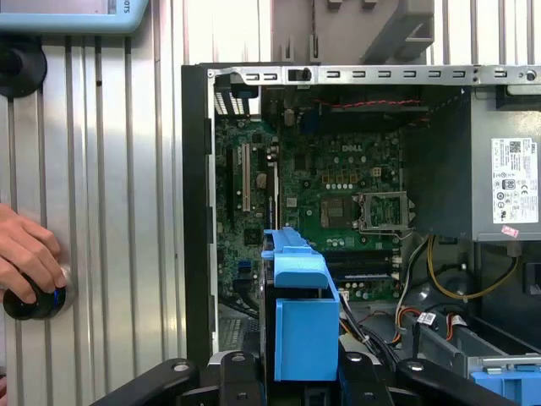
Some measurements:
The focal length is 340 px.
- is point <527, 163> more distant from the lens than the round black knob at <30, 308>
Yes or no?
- No.
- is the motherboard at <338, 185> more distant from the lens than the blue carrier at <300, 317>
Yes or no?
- Yes.
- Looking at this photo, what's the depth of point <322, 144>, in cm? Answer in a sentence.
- Point <322, 144> lies at roughly 44.0cm from the camera.
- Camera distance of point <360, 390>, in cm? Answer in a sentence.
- Point <360, 390> is at a depth of 9.1cm.
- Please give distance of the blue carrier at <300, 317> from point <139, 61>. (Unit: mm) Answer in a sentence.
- From the blue carrier at <300, 317> to point <139, 61> it is 457mm.
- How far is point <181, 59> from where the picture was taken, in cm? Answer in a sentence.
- The camera is separated from point <181, 59> by 45.5cm.
